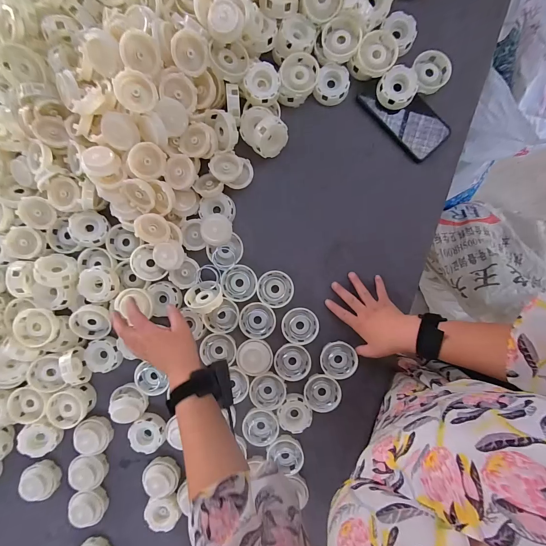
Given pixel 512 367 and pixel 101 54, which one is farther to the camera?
pixel 101 54

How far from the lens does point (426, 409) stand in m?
0.283

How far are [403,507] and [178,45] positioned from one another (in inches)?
22.67

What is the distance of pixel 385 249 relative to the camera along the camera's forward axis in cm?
48.7

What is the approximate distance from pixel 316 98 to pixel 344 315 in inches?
14.32

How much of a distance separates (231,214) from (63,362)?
0.353m

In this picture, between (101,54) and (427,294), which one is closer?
(101,54)

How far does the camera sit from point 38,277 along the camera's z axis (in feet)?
1.432

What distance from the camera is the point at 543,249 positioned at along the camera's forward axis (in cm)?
74.9

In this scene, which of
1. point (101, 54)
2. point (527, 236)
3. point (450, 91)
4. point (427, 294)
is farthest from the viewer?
point (427, 294)

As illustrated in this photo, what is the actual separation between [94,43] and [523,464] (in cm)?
62.1

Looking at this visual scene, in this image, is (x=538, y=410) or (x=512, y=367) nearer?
(x=538, y=410)

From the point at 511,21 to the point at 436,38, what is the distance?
0.179 metres

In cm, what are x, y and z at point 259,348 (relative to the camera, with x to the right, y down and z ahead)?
(-2.3, 12.4, 46.0)

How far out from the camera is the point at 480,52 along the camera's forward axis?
0.432 meters

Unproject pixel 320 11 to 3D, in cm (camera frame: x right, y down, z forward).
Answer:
(7.3, -40.3, 43.1)

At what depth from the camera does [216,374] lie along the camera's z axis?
0.404 m

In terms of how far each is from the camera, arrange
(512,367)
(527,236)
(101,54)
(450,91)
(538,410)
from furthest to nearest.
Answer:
(527,236), (450,91), (101,54), (512,367), (538,410)

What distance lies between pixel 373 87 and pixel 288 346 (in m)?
0.451

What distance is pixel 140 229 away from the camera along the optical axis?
0.437 metres

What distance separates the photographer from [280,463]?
470 mm

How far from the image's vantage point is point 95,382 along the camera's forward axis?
0.487 metres

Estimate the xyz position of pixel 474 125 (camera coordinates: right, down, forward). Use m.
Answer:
(0.360, -0.264, 0.498)
